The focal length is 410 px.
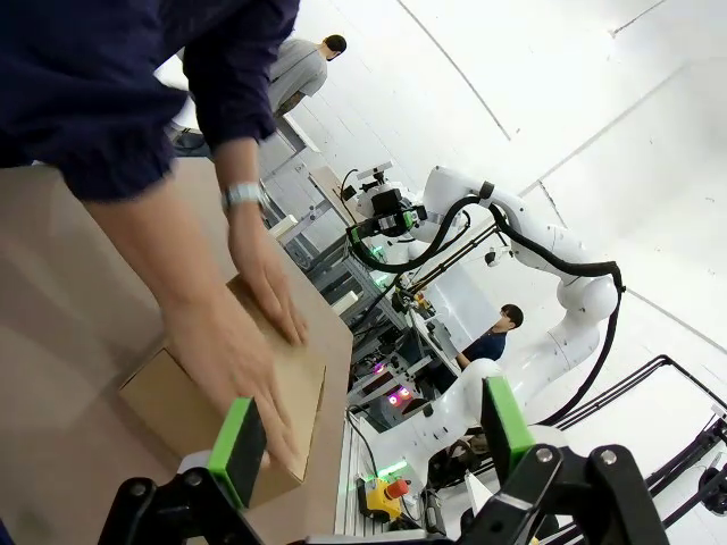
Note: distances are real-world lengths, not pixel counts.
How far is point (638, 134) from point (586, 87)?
2.654ft

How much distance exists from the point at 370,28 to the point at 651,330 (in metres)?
3.67

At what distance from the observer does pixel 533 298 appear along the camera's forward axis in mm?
3985

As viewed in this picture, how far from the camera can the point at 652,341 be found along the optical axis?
2774 mm

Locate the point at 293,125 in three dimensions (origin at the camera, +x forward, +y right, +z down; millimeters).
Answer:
(2837, -517, -1116)

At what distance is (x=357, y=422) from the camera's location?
3.472 ft

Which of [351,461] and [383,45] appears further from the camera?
[383,45]

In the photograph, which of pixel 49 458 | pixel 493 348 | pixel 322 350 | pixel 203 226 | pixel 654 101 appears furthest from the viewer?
pixel 654 101

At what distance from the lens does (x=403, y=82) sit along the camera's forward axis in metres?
3.53

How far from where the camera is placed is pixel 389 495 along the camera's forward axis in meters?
0.80

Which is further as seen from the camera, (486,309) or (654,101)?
(654,101)

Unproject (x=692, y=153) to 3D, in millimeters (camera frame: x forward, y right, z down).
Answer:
(3575, 3847, -1463)

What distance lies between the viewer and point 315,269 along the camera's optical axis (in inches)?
112.09

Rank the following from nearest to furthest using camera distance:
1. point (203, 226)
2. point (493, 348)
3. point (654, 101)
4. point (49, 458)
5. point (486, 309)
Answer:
point (49, 458), point (203, 226), point (486, 309), point (493, 348), point (654, 101)

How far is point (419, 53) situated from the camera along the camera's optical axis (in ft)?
11.29

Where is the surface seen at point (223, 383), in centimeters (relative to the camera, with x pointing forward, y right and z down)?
(30.5, -11.1, 8.3)

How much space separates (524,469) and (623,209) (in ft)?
15.47

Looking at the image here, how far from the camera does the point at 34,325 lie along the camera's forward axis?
0.28m

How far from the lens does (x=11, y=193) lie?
0.32m

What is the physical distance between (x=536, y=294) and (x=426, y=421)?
11.364ft

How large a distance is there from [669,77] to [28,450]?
5371 millimetres

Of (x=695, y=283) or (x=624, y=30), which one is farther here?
(x=624, y=30)

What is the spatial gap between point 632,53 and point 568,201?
188.0cm
